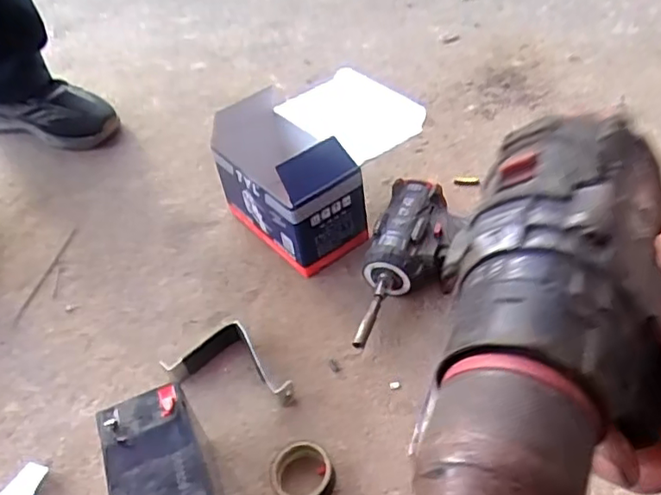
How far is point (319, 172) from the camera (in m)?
0.61
